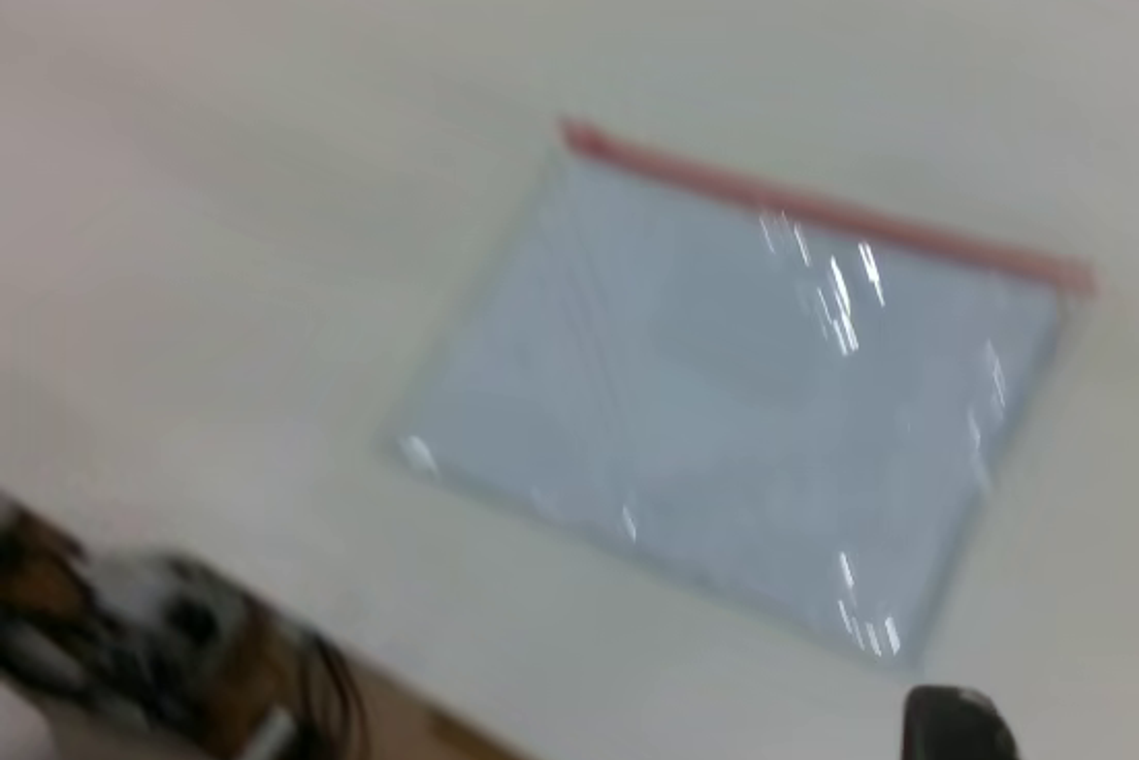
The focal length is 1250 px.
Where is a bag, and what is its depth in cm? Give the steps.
Pixel: (743, 399)
Endpoints: (493, 263), (992, 472)
Size in pixels = √((992 − 493)² + (472 − 263)²) = 541 px
Actual size ≈ 30.3 cm
Distance from the camera = focal length × actual size / size in pixels = 1250 × 30.3 / 541 = 70.0 cm
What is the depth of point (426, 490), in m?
0.678
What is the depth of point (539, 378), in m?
0.692
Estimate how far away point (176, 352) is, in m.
0.742
